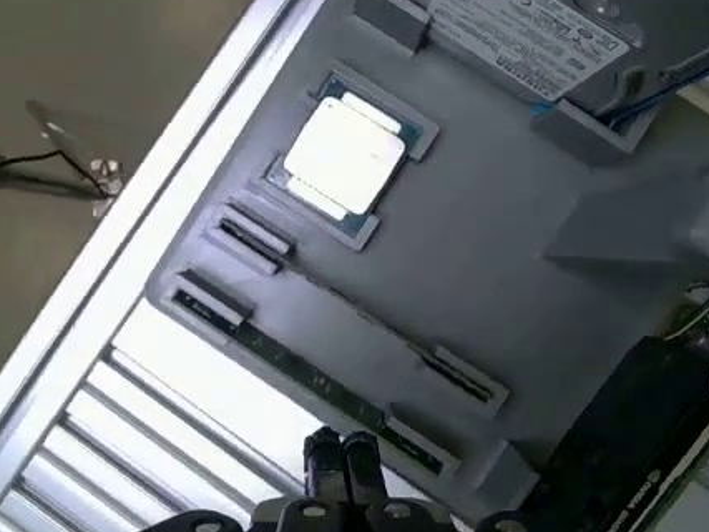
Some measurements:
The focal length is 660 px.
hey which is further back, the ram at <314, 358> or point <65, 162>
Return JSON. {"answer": "point <65, 162>"}
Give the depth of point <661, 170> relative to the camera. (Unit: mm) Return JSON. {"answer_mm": 298}
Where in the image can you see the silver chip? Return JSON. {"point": [346, 155]}
